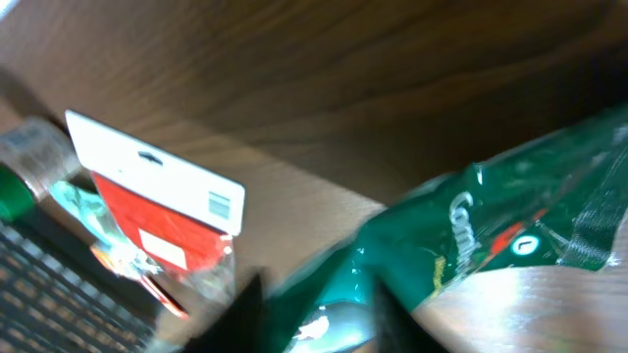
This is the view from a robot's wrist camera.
Need depth of the red carded pack at (175, 204) from the camera. A rough figure will do. Reply in plain English. Answer: The depth is 319 millimeters.
How far do the fingertips need to slide left or right to match up with the red carded pack at (175, 204)? A rough figure will do. Reply in plain English. Answer: 138 millimeters to the left, approximately.
If the gripper moves 100 millimeters in the direction it points, is it still short of the smooth green plastic lid at (16, 196), or not? Answer: Yep.
What left-right shift would put the TCP in line with the smooth green plastic lid at (16, 196)? A rough figure will do. Reply in plain English. Answer: That's 275 millimeters to the left.
